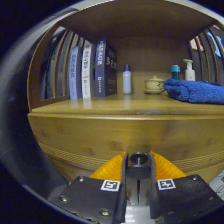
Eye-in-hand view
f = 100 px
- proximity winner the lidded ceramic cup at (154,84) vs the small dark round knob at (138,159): The small dark round knob.
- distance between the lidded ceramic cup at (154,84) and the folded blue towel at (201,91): 20.9 cm.
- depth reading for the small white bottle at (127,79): 36.8 cm.
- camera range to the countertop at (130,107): 14.8 cm.
